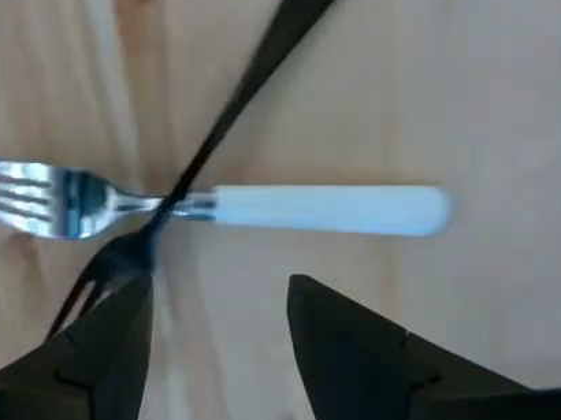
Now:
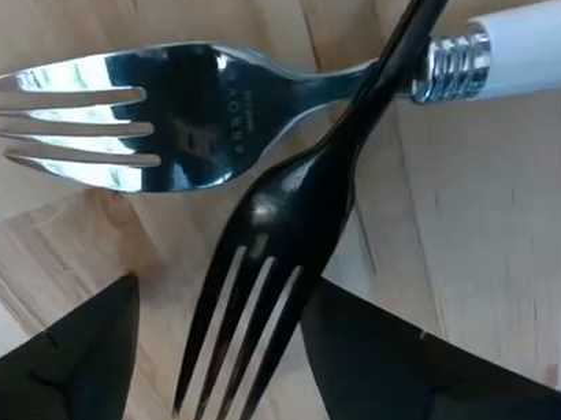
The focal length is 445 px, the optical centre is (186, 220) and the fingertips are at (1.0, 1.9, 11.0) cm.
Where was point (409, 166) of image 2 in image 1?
[188, 252]
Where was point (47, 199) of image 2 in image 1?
out of view
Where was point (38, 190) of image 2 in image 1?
out of view
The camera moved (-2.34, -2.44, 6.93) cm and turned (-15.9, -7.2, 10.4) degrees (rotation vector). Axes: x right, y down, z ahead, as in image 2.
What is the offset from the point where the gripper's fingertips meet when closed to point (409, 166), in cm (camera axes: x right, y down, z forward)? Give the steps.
Match in image 1: (188, 252)
Lens distortion: small
Corrected for the turn = (188, 252) rotated by (15.9, 7.2, -10.4) degrees = (239, 121)
Parallax in x = 239 - 409 = -170 px
Pixels from centre = 239 - 186 = 53 px
Depth = (focal length * move right - pixels from centre * move ahead) / parallax = (445 * (-2.34) - 53 * 6.93) / (-170) = (-1041.3 - 367.29) / (-170) = -1408.59 / (-170) = 8.3 cm
Right of the camera = (x - centre x) * depth / focal length = (409 - 186) * 8.3 / 445 = 4.2 cm
Down from the camera = (y - centre y) * depth / focal length = (166 - 220) * 8.3 / 445 = -1.0 cm
From the fingertips = (right, down, depth) - fingertips = (4.2, -1.0, 8.3) - (1.0, 1.9, 11.0) = (3.2, -2.9, -2.7) cm
Between the fingers? no
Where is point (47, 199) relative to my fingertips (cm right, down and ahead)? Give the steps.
Match in image 1: out of view, so can't triangulate
Estimated depth ~ 9.5 cm
Right of the camera = (x - centre x) * depth / focal length = (47 - 186) * 9.5 / 445 = -3.0 cm
Down from the camera = (y - centre y) * depth / focal length = (199 - 220) * 9.5 / 445 = -0.4 cm
From the fingertips = (right, down, depth) - fingertips = (-3.0, -0.4, 9.5) - (1.0, 1.9, 11.0) = (-4.0, -2.3, -1.5) cm
Between the fingers? no
